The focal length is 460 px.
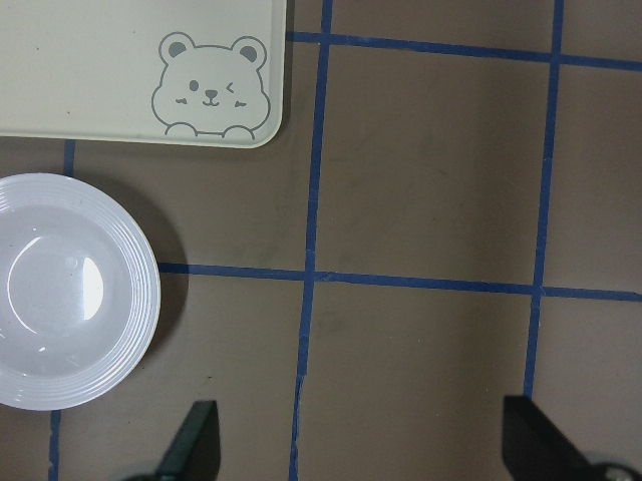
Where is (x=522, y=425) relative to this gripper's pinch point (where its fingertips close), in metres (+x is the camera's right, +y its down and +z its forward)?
(0.045, -0.006, -0.027)

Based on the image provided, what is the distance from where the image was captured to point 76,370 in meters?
0.45

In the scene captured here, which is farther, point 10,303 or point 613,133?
point 613,133

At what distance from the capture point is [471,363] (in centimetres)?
48.9

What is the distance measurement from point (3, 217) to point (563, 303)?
0.57m

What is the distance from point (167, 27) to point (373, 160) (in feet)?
0.80

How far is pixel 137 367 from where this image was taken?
474 millimetres

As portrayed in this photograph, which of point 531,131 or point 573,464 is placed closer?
point 573,464

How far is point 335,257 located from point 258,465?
0.763ft

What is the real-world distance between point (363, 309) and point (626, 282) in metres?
0.28

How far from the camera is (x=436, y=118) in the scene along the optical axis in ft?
1.56

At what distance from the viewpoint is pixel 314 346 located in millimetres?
481

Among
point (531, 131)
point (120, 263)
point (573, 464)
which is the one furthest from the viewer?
point (531, 131)

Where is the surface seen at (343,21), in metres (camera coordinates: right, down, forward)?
(0.017, -0.218, 0.468)

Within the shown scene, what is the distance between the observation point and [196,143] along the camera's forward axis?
0.47 m

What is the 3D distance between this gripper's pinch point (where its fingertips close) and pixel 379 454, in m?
0.37

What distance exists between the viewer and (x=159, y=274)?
47.0cm

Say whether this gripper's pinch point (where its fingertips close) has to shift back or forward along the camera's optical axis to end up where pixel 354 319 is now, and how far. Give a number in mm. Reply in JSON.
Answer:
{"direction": "forward", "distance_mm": 322}

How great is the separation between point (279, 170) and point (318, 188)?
0.143ft

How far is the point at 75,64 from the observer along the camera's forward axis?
0.46 meters

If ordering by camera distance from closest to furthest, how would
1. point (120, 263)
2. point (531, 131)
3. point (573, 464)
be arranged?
point (573, 464), point (120, 263), point (531, 131)

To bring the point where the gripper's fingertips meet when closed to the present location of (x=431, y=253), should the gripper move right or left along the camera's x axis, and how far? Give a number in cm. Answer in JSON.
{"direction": "right", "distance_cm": 9.8}

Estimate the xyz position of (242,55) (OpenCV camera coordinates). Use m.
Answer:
(-0.085, -0.182, 0.464)

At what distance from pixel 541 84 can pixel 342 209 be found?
0.24 metres

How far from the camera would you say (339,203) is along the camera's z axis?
476mm

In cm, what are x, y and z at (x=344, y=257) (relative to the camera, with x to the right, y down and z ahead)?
(1.8, 2.0, 47.9)

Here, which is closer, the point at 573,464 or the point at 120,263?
the point at 573,464
